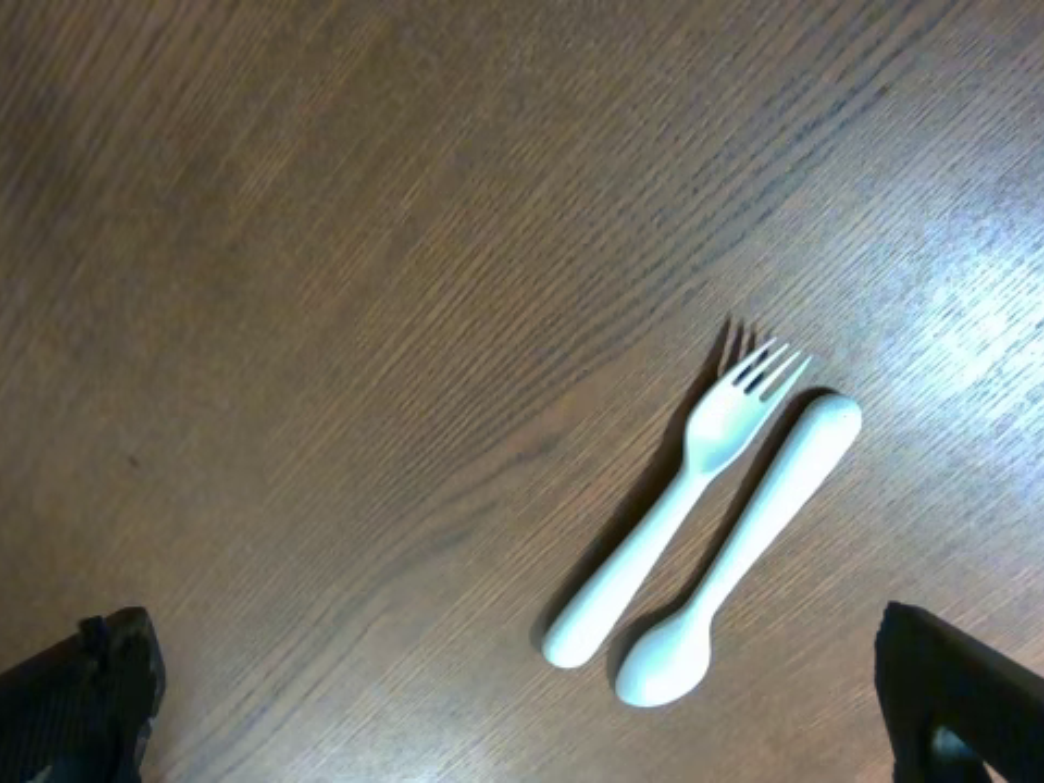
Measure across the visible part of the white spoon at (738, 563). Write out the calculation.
True size: about 15.4 cm
Edge pixels: (636, 705), (856, 402)
Apparent size = sqrt((856 - 636)^2 + (705 - 402)^2) = 374 px
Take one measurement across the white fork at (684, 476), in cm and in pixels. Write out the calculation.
True size: about 15.5 cm
Edge pixels: (549, 658), (782, 346)
Apparent size = sqrt((782 - 549)^2 + (658 - 346)^2) = 389 px
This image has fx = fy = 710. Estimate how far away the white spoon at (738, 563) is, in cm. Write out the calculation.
Depth = focal length * true size / apparent size = 710 * 15.4 / 374 = 29.2 cm
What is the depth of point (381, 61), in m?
0.220
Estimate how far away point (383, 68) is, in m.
0.220
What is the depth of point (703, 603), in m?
0.285
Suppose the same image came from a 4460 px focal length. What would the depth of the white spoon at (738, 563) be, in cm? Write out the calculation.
Depth = focal length * true size / apparent size = 4460 * 15.4 / 374 = 183.6 cm
